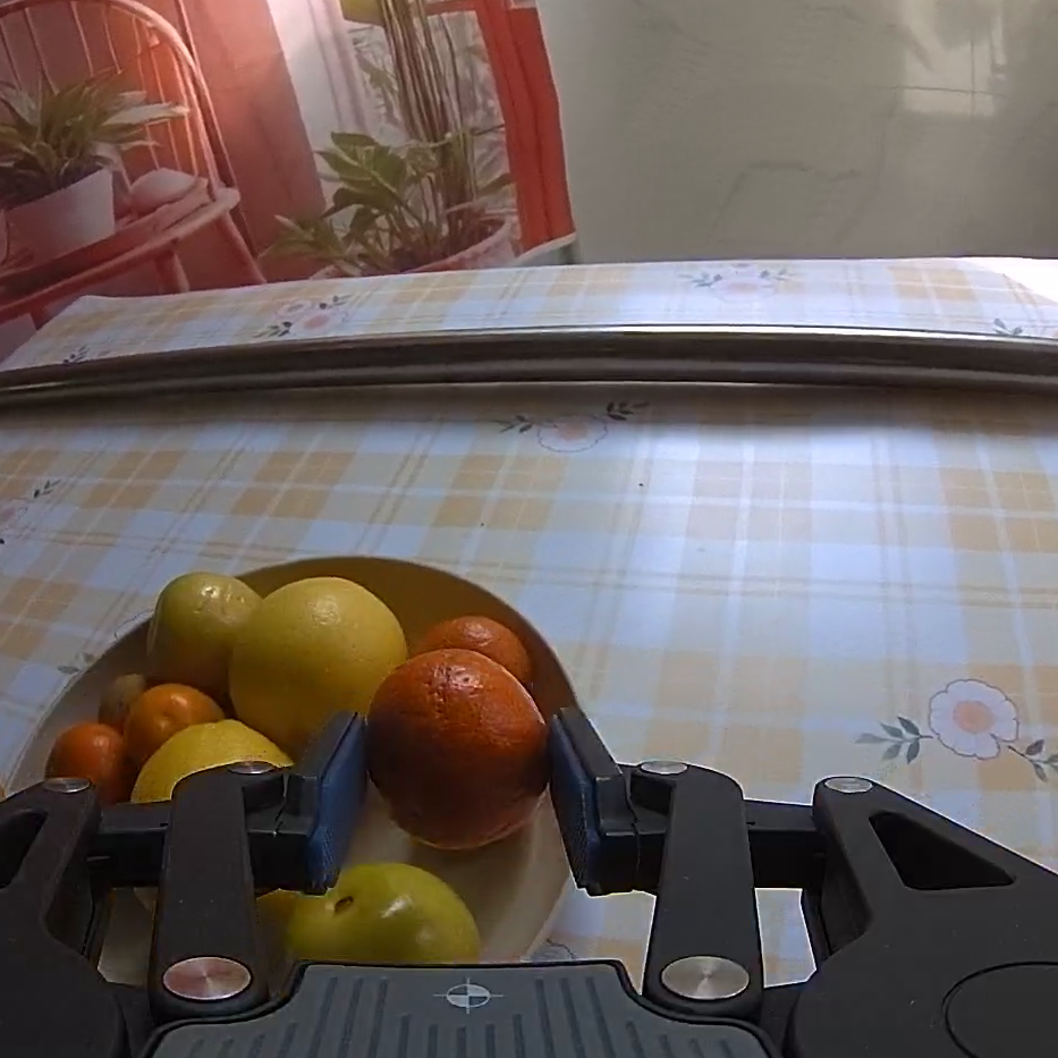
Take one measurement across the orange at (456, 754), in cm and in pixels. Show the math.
Physical span ≈ 3.2 cm
Edge pixels: (456, 649), (456, 848)
Span in pixels = 848 - 649 = 199 px
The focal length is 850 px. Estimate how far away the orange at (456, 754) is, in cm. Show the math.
Distance = focal length * physical span / span in pixels = 850 * 3.2 / 199 = 13.7 cm
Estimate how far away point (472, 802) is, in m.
0.12
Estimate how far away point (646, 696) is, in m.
0.27
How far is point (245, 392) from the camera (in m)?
0.49
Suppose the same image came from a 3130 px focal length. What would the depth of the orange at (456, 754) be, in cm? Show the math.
Distance = focal length * physical span / span in pixels = 3130 * 3.2 / 199 = 50.3 cm
